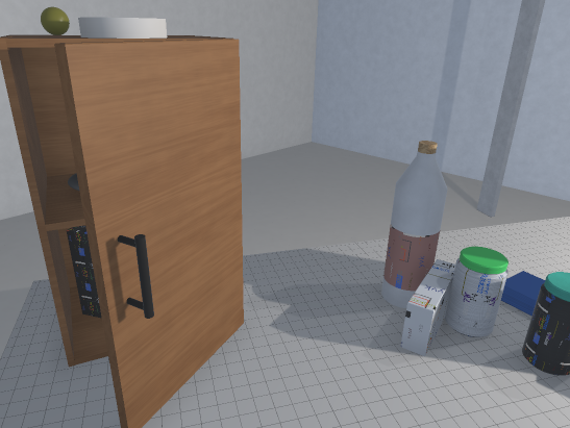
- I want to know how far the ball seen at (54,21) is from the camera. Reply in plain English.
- Close to 63.0 cm.
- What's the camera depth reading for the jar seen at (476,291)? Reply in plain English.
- It's about 72.2 cm away.
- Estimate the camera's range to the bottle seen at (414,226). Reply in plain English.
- The bottle seen at (414,226) sits about 76.8 cm away.
